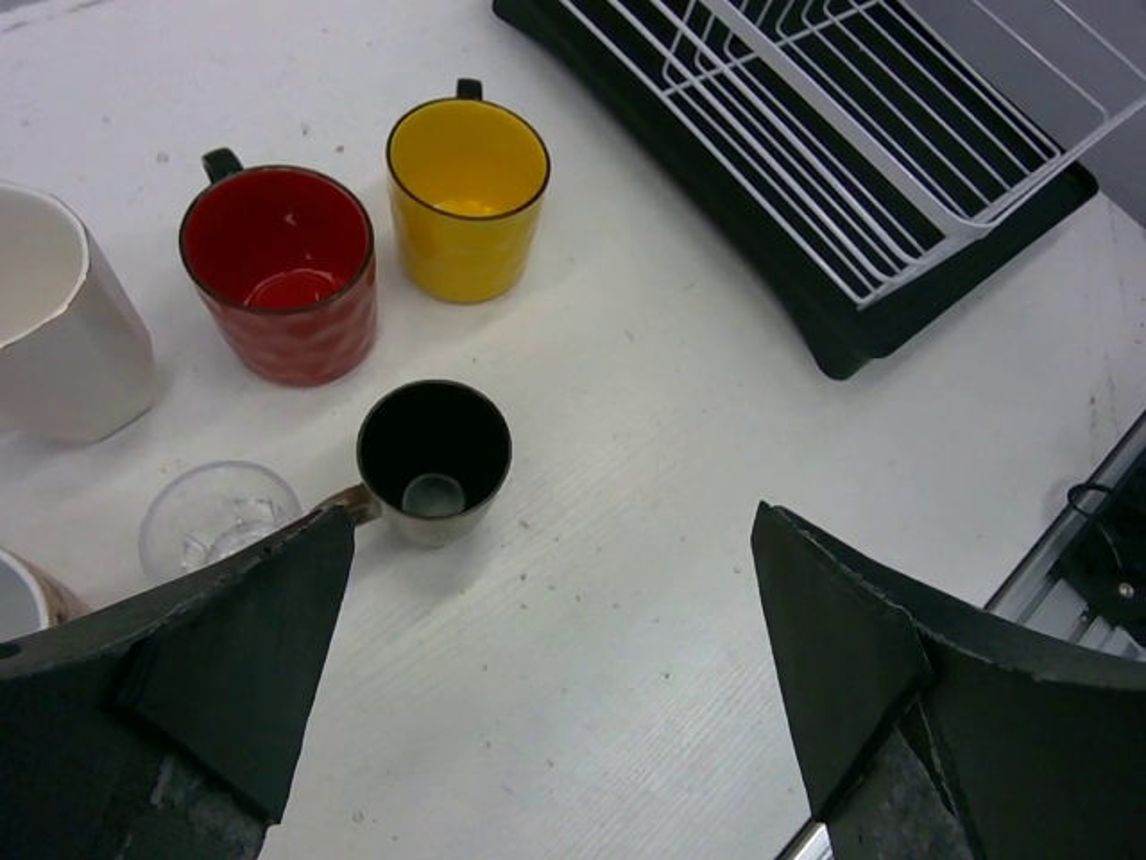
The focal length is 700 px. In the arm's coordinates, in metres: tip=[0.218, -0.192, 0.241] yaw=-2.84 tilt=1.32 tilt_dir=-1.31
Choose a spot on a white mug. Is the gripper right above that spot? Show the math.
White mug: pixel (77, 366)
Spot straight below the gripper: (482, 689)
Gap right in the image ≈ -0.186 m
Gap up in the image ≈ 0.118 m
Image right, in the arm's axes = (cos(yaw), sin(yaw)) = (cos(-2.84), sin(-2.84)) = (-0.955, -0.297)
Image up, in the arm's axes = (-sin(yaw), cos(yaw)) = (0.297, -0.955)
Move = gap right × image right + gap up × image up = -0.186 × (-0.955, -0.297) + 0.118 × (0.297, -0.955) = (0.213, -0.057) m
New position = tip + move = (0.218, -0.192) + (0.213, -0.057) = (0.431, -0.249) m
Length of the move = √(0.213² + (-0.057)²) = 0.220 m
Lined up (within 0.02 m)? 0.220 ≥ 0.02, so no
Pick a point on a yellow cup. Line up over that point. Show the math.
Yellow cup: pixel (468, 162)
Spot straight below the gripper: (482, 689)
Gap right in the image ≈ -0.031 m
Gap up in the image ≈ 0.294 m
Image right, in the arm's axes = (cos(yaw), sin(yaw)) = (cos(-2.84), sin(-2.84)) = (-0.955, -0.297)
Image up, in the arm's axes = (-sin(yaw), cos(yaw)) = (0.297, -0.955)
Move = gap right × image right + gap up × image up = -0.031 × (-0.955, -0.297) + 0.294 × (0.297, -0.955) = (0.117, -0.272) m
New position = tip + move = (0.218, -0.192) + (0.117, -0.272) = (0.335, -0.464) m
Length of the move = √(0.117² + (-0.272)²) = 0.296 m
Lined up before the move (within 0.02 m)? 0.296 ≥ 0.02, so no
